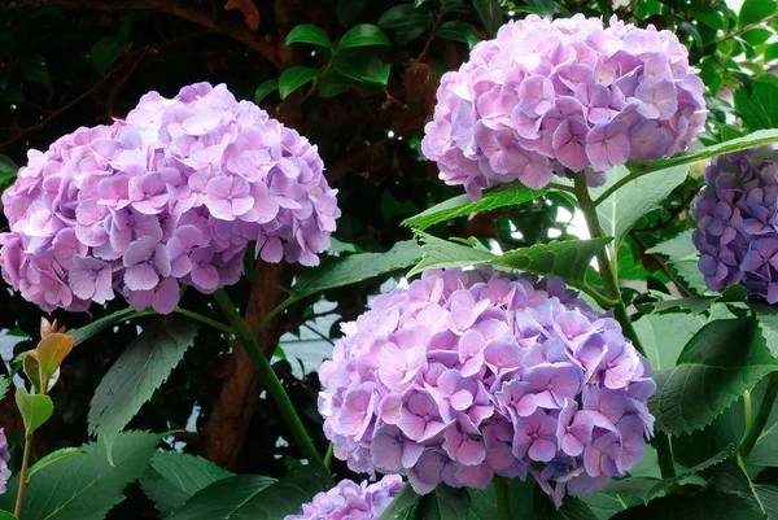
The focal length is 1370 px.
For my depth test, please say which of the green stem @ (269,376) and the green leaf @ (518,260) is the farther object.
the green stem

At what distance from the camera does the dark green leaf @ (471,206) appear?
73 cm

